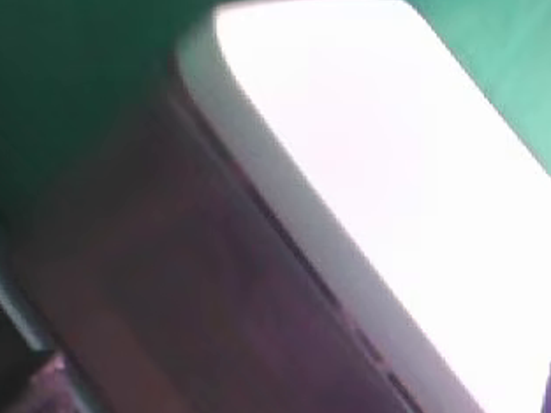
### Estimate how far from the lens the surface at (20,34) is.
50.8 centimetres

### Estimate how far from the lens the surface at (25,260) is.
26.0 centimetres

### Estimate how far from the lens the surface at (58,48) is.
50.0 centimetres

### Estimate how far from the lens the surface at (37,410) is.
9.9 centimetres

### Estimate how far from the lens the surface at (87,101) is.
50.2 centimetres

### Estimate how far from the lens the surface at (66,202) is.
25.0 centimetres

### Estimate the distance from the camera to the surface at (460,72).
40.7 centimetres

